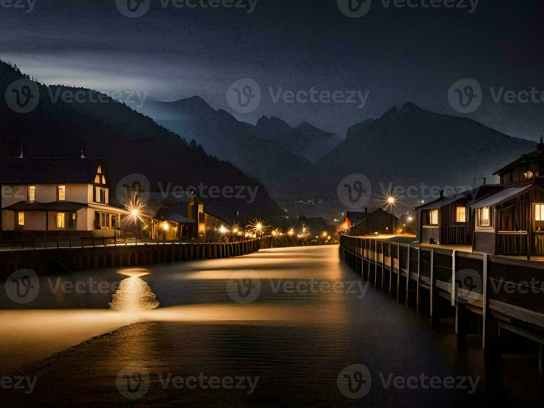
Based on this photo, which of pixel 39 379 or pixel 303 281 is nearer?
pixel 39 379

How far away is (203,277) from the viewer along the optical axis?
1770 inches

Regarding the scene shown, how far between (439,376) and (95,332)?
1171 cm

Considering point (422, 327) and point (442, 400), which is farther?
point (422, 327)

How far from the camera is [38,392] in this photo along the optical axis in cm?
1265

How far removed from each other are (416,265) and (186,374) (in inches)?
461

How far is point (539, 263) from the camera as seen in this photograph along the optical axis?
1097cm

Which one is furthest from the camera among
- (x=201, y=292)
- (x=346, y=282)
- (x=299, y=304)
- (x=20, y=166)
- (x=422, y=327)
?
(x=20, y=166)

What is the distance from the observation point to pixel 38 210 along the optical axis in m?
59.6

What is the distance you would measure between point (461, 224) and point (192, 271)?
2417 centimetres

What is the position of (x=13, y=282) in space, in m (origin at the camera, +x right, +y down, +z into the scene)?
(-16.60, 5.05, 36.26)

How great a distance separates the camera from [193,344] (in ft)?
57.4

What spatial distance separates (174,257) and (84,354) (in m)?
46.7

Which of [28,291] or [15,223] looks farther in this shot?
[15,223]

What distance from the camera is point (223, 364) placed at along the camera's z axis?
14.9 meters

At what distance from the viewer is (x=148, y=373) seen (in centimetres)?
1422

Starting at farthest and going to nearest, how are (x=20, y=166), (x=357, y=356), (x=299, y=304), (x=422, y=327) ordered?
(x=20, y=166) → (x=299, y=304) → (x=422, y=327) → (x=357, y=356)

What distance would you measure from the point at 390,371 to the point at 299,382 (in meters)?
3.10

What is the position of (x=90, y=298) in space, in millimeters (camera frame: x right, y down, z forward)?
(-9659, 5053, 30065)

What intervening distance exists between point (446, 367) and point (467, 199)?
25.2 metres

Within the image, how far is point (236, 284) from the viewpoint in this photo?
39.0 meters

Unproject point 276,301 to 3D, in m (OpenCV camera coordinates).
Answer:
(0.27, 5.24, 30.27)

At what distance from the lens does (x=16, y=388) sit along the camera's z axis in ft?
42.7
